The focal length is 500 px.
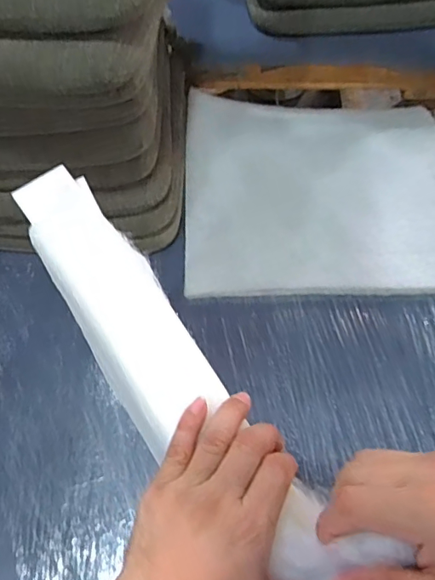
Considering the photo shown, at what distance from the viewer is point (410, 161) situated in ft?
3.365

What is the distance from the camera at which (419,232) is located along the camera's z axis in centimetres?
95.2

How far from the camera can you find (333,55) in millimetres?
1084

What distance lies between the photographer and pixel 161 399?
1.249 feet

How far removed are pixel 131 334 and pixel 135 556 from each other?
16.1cm

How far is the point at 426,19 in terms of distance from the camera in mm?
1029

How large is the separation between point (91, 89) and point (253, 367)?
20.47 inches

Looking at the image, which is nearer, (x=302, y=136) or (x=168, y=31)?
(x=168, y=31)

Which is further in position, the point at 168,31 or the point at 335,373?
the point at 168,31

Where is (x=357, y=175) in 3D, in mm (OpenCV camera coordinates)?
(277, -228, 1014)

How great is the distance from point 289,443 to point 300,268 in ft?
1.014

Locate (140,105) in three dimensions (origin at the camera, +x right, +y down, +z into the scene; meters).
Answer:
(-0.103, -0.249, 0.672)

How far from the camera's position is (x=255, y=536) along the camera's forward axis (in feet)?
1.023

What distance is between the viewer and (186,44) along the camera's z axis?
1.027m

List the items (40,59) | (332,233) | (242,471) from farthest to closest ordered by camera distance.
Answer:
(332,233) → (40,59) → (242,471)

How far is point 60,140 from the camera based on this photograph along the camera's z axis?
67.0cm

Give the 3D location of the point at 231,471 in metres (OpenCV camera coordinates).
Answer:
(0.009, 0.120, 0.336)

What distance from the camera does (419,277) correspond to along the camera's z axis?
925mm

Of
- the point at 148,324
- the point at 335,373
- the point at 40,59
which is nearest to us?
the point at 148,324

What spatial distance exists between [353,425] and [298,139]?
0.599 meters

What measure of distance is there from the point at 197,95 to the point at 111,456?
2.511 feet

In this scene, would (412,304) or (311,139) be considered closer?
(412,304)

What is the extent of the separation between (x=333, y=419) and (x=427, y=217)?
430 mm
